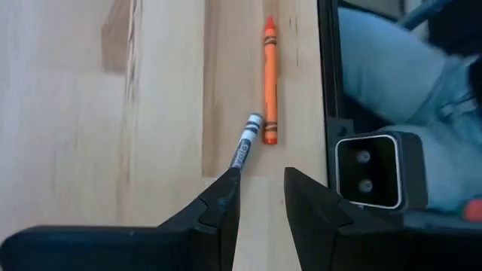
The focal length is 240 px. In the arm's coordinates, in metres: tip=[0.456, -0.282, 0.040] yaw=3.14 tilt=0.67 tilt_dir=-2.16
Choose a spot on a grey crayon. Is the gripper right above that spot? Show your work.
Grey crayon: pixel (245, 143)
Spot straight below the gripper: (231, 181)
Offset right in the picture ≈ 0.006 m
Offset up in the picture ≈ 0.023 m
Picture right, in the arm's axes = (cos(yaw), sin(yaw)) = (cos(3.14), sin(3.14)) = (-1.000, 0.002)
Picture up, in the arm's axes = (-sin(yaw), cos(yaw)) = (-0.002, -1.000)
Move = offset right × picture right + offset up × picture up = 0.006 × (-1.000, 0.002) + 0.023 × (-0.002, -1.000) = (-0.006, -0.023) m
New position = tip + move = (0.456, -0.282) + (-0.006, -0.023) = (0.450, -0.305) m
Distance to move = √((-0.006)² + (-0.023)²) = 0.024 m
Lined up (within 0.02 m)? 0.024 ≥ 0.02, so no
